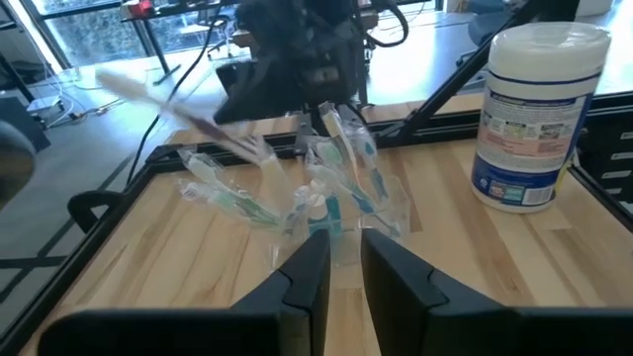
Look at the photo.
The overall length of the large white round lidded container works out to 8.9 inches.
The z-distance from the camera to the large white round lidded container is 13.2 inches.
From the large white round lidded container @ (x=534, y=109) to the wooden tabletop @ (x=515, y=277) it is 7.2 inches.
